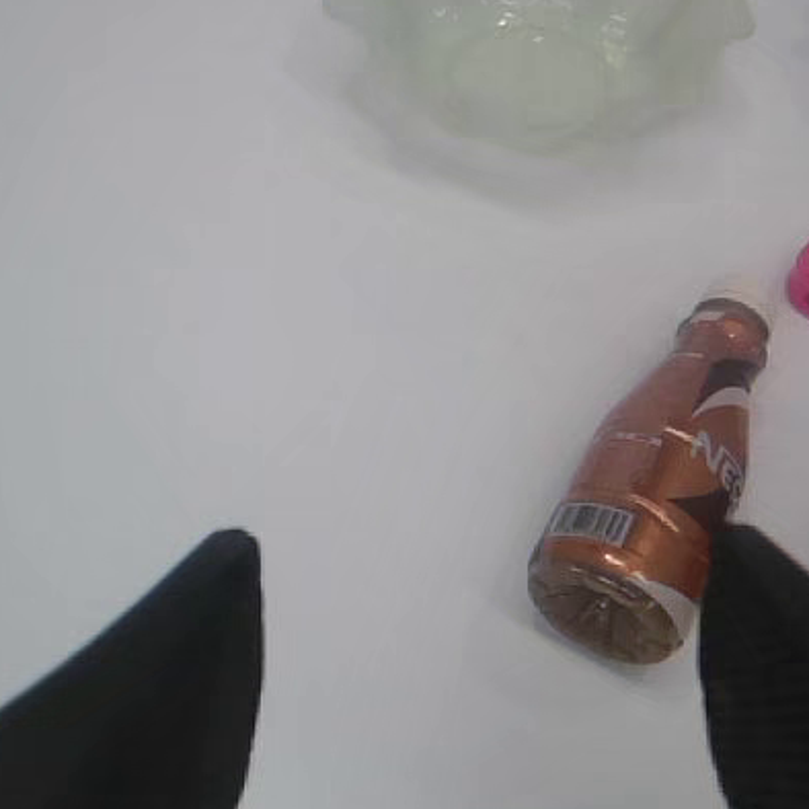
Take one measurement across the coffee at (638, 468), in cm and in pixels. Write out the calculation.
Real size ≈ 5.2 cm
Edge pixels: (588, 450), (733, 503)
Size in pixels = √((733 − 588)² + (503 − 450)²) = 154 px
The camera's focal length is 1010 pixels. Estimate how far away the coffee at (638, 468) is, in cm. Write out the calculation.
Distance = focal length × real size ÷ size in pixels = 1010 × 5.2 ÷ 154 = 34.1 cm
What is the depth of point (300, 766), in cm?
33.4
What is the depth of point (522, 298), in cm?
46.4
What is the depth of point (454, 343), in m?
0.446
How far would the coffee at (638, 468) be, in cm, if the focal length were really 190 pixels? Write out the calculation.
Distance = focal length × real size ÷ size in pixels = 190 × 5.2 ÷ 154 = 6.4 cm
